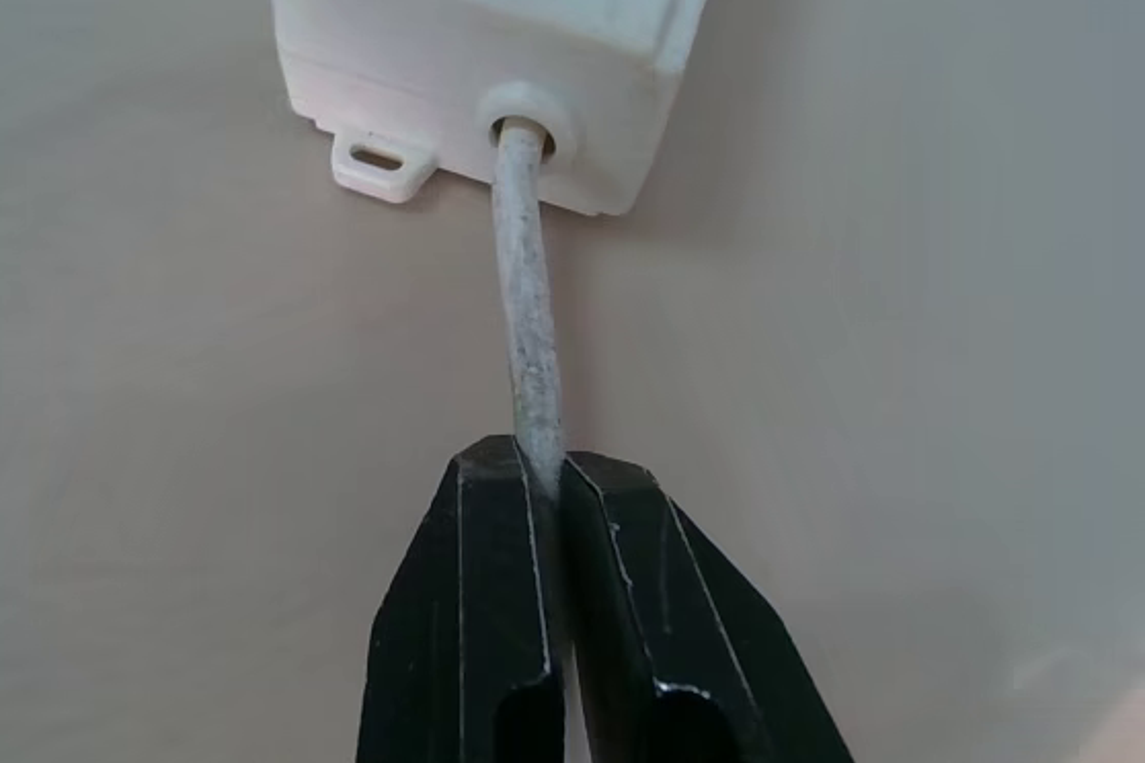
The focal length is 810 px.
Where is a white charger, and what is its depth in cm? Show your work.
Position in the image: (431, 19)
Edges: (282, 57), (686, 57)
Apparent size = 686 - 282 = 404 px
Real size ≈ 5.9 cm
Depth = focal length × real size / apparent size = 810 × 5.9 / 404 = 11.8 cm
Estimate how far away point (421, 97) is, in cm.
11.7
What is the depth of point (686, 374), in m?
0.137
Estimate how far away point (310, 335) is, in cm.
13.0
